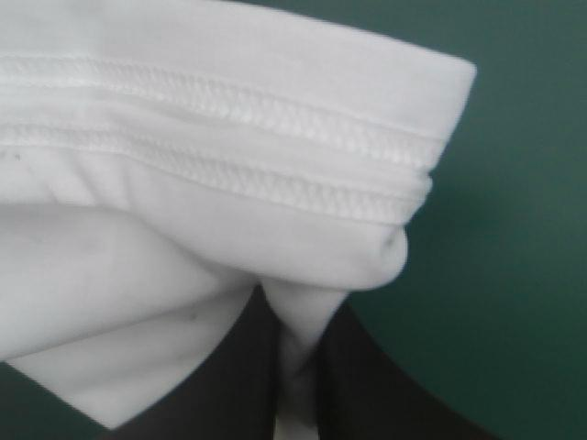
In the comparison between the spot at pixel (260, 323) and the spot at pixel (469, 357), the closer to the camera is the spot at pixel (260, 323).
Of the spot at pixel (519, 307) and the spot at pixel (408, 382), the one nearer the lens is the spot at pixel (408, 382).
In the real scene, the spot at pixel (260, 323) and the spot at pixel (57, 265) are separated by 5.3 centimeters, point to point.
A string stretched from the spot at pixel (519, 307) to the spot at pixel (467, 234) would measure 3.1 centimeters.
In camera coordinates, the spot at pixel (503, 273) has a depth of 15.0 centimeters.
The spot at pixel (57, 265) has a depth from the camera of 11.1 centimeters.
The photo places the spot at pixel (467, 234) at a depth of 15.0 centimeters.
The distance separating the spot at pixel (469, 357) and the spot at pixel (503, 273) is roughly 3.4 centimeters.
